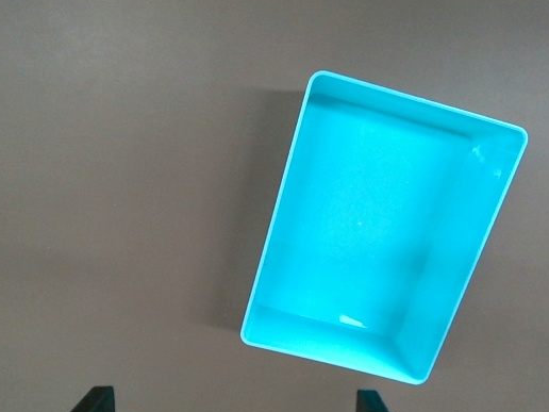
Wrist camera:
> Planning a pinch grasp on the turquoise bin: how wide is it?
0.252 m
